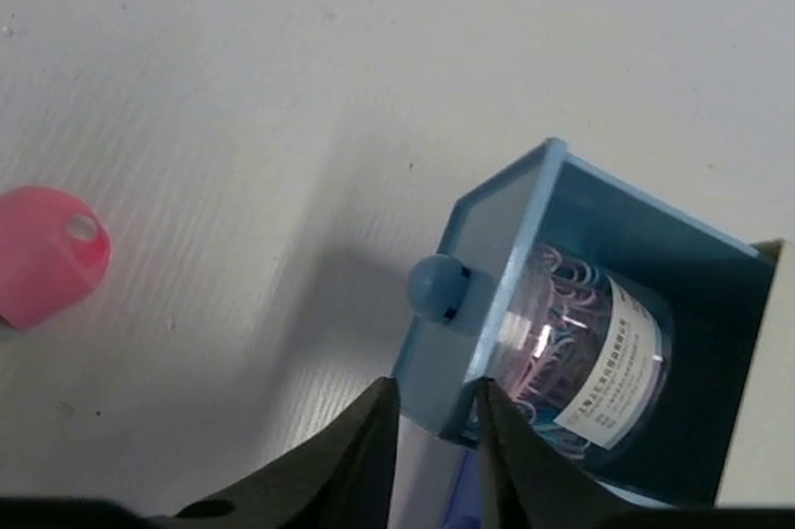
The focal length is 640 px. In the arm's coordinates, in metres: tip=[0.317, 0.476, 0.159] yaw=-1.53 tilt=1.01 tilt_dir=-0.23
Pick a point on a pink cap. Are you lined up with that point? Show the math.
Pink cap: at (30, 248)
Going straight down, the gripper lands at: (323, 382)
Error right in the image ≈ -0.103 m
Error up in the image ≈ 0.045 m
Image right, in the arm's axes = (cos(yaw), sin(yaw)) = (cos(-1.53), sin(-1.53)) = (0.041, -0.999)
Image up, in the arm's axes = (-sin(yaw), cos(yaw)) = (0.999, 0.041)
Move = error right × image right + error up × image up = -0.103 × (0.041, -0.999) + 0.045 × (0.999, 0.041) = (0.041, 0.105) m
New position = tip + move = (0.317, 0.476) + (0.041, 0.105) = (0.358, 0.581) m
Length of the move = √(0.041² + 0.105²) = 0.113 m
Lined up (within 0.02 m)? 0.113 ≥ 0.02, so no
